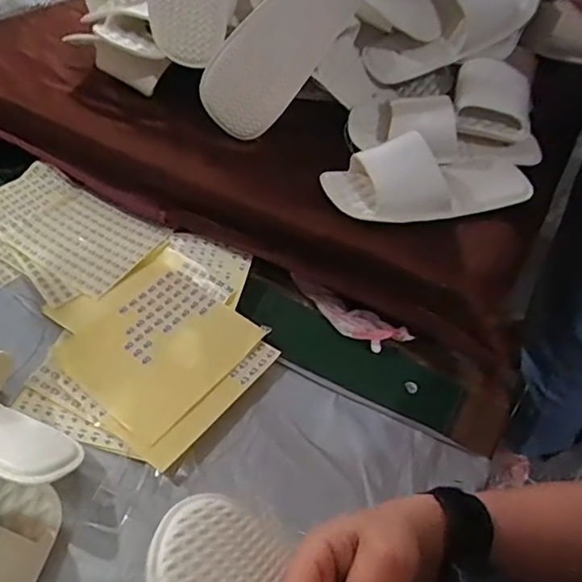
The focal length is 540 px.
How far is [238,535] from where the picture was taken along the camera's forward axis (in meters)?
0.312

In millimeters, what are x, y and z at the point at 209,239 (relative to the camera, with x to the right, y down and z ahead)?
(-100, -63, 663)

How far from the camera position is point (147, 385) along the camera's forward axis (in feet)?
1.795

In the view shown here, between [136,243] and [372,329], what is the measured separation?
31.5 cm

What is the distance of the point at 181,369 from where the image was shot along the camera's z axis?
0.563 m

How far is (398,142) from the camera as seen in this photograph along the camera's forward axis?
597 millimetres

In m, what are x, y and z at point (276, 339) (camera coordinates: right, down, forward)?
(-0.015, 0.053, 0.593)

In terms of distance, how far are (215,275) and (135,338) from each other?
0.389 ft

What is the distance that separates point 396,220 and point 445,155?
0.131 metres

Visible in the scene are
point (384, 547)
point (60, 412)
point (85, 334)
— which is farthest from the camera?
point (85, 334)

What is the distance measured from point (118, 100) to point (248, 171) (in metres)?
0.225

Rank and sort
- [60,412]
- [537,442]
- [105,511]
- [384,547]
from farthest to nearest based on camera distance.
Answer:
[537,442] > [60,412] > [105,511] > [384,547]

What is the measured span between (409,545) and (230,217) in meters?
0.417

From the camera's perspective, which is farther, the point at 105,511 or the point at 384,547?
the point at 105,511

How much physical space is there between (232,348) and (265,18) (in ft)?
1.257

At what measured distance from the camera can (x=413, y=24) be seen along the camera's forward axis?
0.670 m

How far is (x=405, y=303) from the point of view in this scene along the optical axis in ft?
1.825

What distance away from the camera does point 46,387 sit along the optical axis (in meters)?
0.547

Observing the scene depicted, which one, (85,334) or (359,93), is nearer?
(85,334)

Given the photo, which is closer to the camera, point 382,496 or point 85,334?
point 382,496

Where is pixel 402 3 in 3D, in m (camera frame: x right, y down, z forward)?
(0.137, -0.354, 0.666)

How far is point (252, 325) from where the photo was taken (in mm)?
593

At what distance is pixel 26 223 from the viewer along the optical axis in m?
0.700
